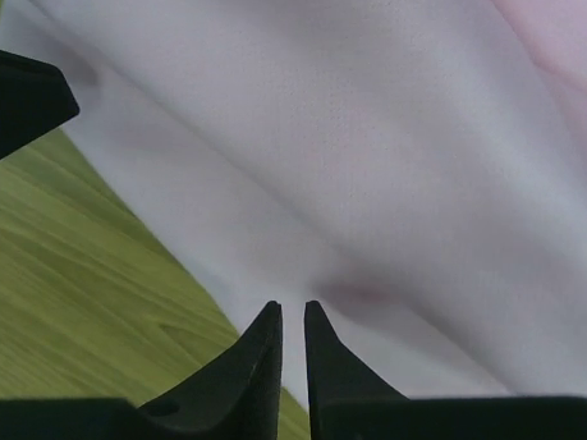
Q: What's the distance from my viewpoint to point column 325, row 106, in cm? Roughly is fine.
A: around 15 cm
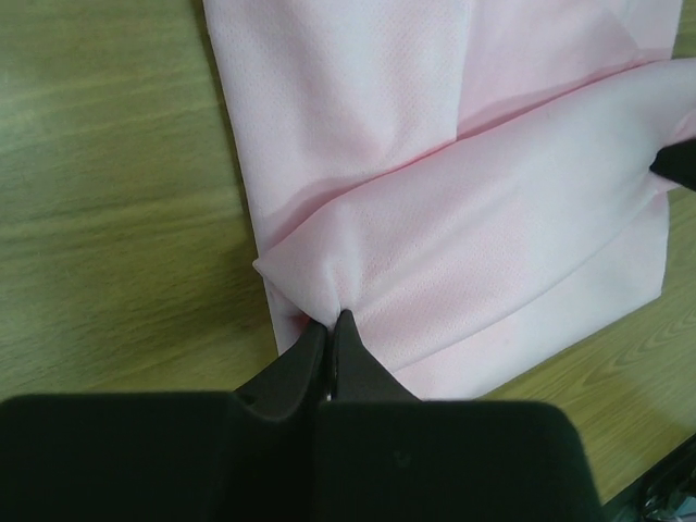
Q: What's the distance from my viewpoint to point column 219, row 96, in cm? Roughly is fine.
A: around 13 cm
